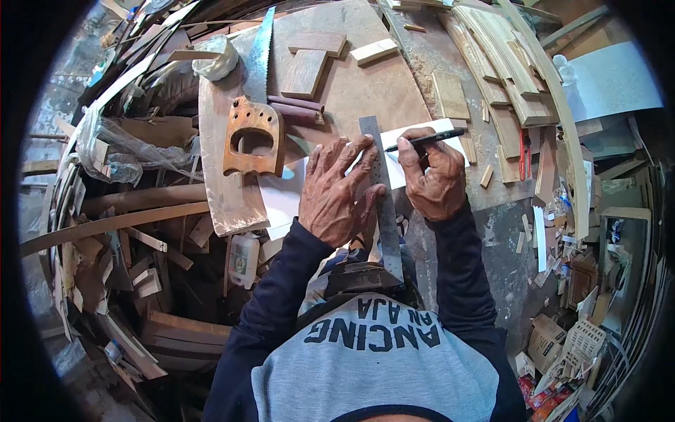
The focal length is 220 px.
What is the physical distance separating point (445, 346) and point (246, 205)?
349mm

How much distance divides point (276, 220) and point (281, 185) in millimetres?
52

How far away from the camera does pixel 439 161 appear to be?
20.1 centimetres

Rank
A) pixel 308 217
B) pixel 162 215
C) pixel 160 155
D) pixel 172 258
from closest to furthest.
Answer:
pixel 308 217 < pixel 160 155 < pixel 162 215 < pixel 172 258

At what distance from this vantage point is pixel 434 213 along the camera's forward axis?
22.9 cm

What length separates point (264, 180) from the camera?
296mm

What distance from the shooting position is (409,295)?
42.7 cm

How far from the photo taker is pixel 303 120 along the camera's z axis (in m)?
0.294

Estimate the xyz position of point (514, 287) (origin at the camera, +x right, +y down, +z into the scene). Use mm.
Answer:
(1291, 538, 1260)

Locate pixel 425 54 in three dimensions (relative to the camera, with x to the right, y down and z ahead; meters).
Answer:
(0.170, -0.368, 0.359)

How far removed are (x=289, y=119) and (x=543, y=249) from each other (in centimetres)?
192.0

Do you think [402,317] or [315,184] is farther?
[402,317]

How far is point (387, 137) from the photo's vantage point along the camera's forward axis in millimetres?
291

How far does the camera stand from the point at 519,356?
1.162 m

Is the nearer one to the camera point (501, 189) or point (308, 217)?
point (308, 217)

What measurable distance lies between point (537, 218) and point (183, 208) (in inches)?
92.48

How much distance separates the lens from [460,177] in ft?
0.687

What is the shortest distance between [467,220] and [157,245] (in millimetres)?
920

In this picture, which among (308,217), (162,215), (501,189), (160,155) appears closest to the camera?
(308,217)

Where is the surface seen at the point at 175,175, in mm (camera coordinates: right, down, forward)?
(-1054, -256, 970)

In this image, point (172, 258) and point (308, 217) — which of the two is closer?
point (308, 217)

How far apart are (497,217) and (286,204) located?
57.73 inches

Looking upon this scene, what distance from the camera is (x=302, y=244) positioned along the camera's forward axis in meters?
0.246
